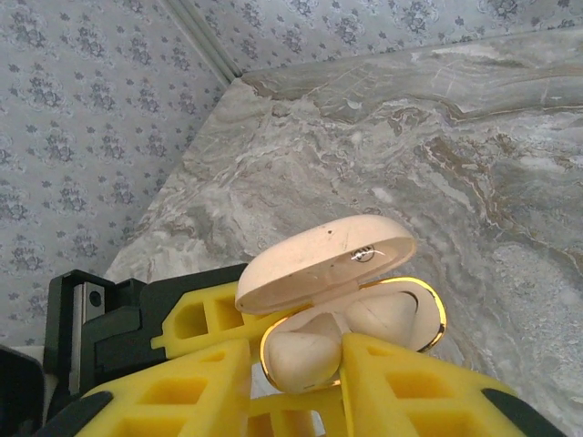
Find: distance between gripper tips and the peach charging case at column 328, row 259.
2.7 cm
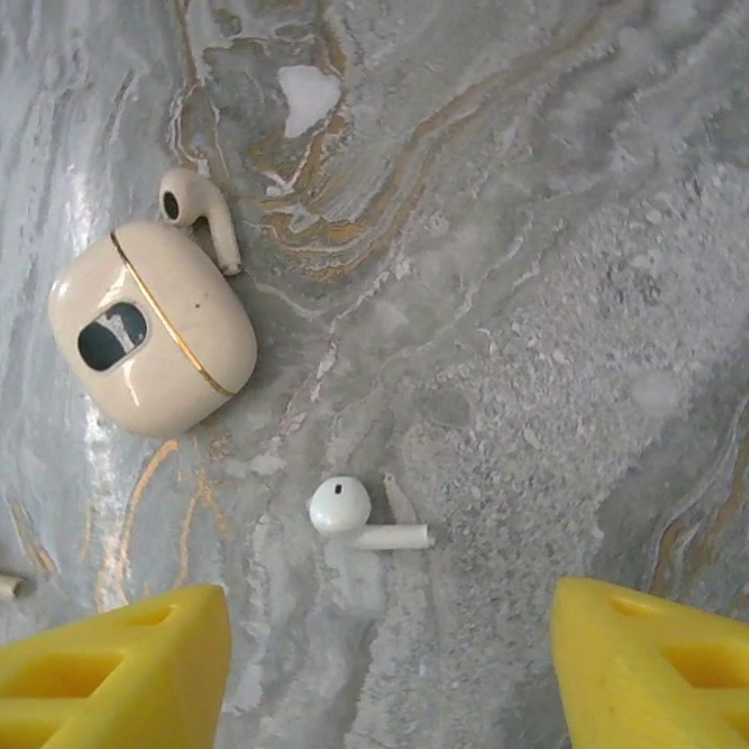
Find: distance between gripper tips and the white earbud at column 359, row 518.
6.6 cm
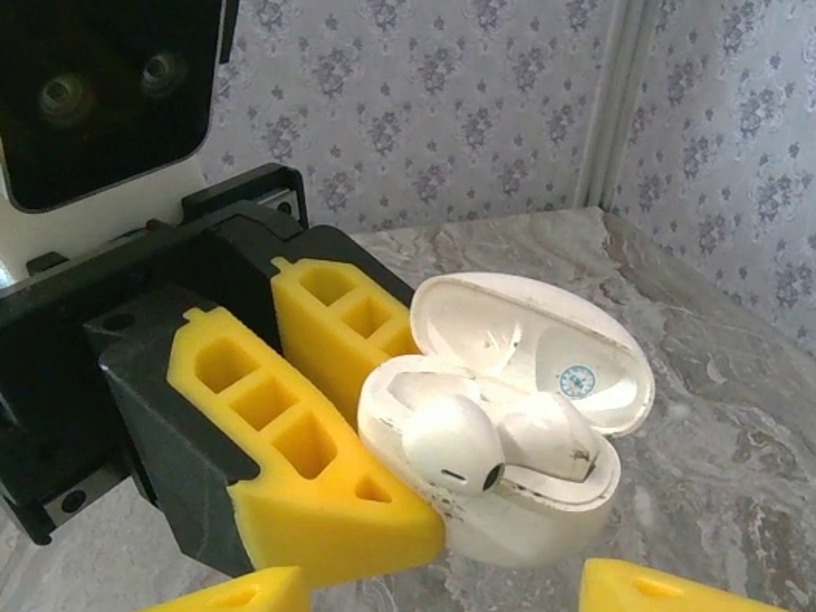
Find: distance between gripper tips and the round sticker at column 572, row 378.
4.3 cm
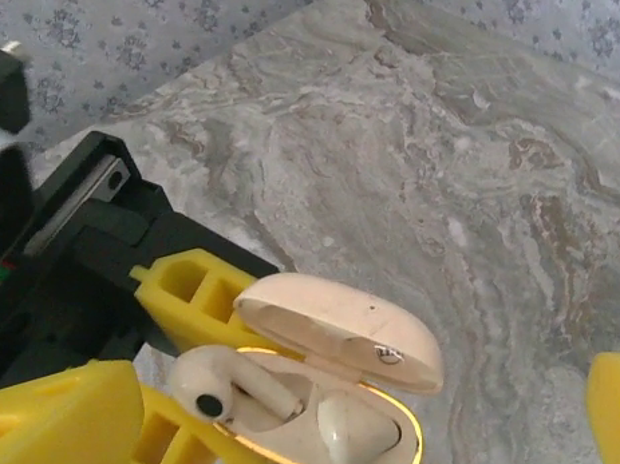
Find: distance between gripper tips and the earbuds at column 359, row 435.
2.8 cm
